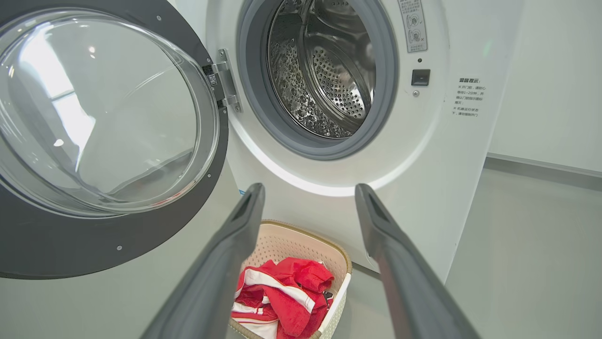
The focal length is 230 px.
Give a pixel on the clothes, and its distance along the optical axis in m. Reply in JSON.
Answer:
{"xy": [282, 297], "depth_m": 0.474}

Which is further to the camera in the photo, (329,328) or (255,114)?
(255,114)

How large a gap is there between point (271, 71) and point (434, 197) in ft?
1.398

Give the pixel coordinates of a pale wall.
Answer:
(555,80)

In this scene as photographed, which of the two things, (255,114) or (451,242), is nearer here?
(451,242)

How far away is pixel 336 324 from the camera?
475mm

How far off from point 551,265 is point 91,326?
1213 mm

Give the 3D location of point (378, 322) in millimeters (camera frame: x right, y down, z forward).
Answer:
(178, 303, 511)

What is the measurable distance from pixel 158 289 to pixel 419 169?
0.749 m

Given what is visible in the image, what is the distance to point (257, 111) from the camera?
520 mm

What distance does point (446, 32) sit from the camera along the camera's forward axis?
0.879ft

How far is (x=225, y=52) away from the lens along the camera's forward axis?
1.588ft

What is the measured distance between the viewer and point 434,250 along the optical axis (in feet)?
1.429

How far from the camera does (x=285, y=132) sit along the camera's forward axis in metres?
0.520

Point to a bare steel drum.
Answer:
(329, 80)

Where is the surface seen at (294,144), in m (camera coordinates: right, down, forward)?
(-0.012, -0.097, 0.511)

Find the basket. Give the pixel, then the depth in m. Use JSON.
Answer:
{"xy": [291, 240], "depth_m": 0.595}

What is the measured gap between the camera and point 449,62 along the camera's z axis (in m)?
0.278

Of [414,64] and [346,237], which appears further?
[346,237]

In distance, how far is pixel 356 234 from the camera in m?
0.543

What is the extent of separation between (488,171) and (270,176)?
35.25 inches
